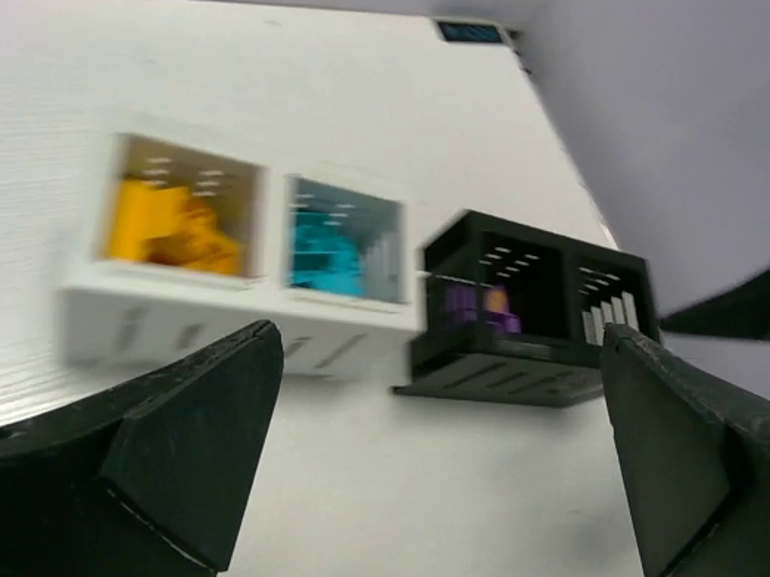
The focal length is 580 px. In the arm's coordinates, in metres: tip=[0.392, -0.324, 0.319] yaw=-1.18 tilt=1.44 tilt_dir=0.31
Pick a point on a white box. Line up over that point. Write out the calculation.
White box: pixel (133, 312)
Spot straight below the gripper: (195, 494)
Error right in the picture ~ -0.068 m
Error up in the picture ~ 0.068 m
Picture right, in the arm's axes = (cos(yaw), sin(yaw)) = (cos(-1.18), sin(-1.18)) = (0.381, -0.925)
Picture up, in the arm's axes = (-sin(yaw), cos(yaw)) = (0.925, 0.381)
Move = error right * picture right + error up * picture up = -0.068 * (0.381, -0.925) + 0.068 * (0.925, 0.381) = (0.037, 0.089) m
Goal = tip + move = (0.392, -0.324) + (0.037, 0.089) = (0.429, -0.235) m
Length of the move = sqrt(0.037**2 + 0.089**2) = 0.096 m
Lined up before the move (within 0.02 m)? 0.096 >= 0.02, so no
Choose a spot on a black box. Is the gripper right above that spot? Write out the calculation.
Black box: pixel (521, 298)
Spot straight below the gripper: (195, 494)
Error right in the picture ~ 0.208 m
Error up in the picture ~ 0.166 m
Picture right, in the arm's axes = (cos(yaw), sin(yaw)) = (cos(-1.18), sin(-1.18)) = (0.381, -0.925)
Picture up, in the arm's axes = (-sin(yaw), cos(yaw)) = (0.925, 0.381)
Move = error right * picture right + error up * picture up = 0.208 * (0.381, -0.925) + 0.166 * (0.925, 0.381) = (0.233, -0.129) m
Goal = tip + move = (0.392, -0.324) + (0.233, -0.129) = (0.625, -0.453) m
Length of the move = sqrt(0.233**2 + (-0.129)**2) = 0.266 m
Lined up (within 0.02 m)? 0.266 >= 0.02, so no
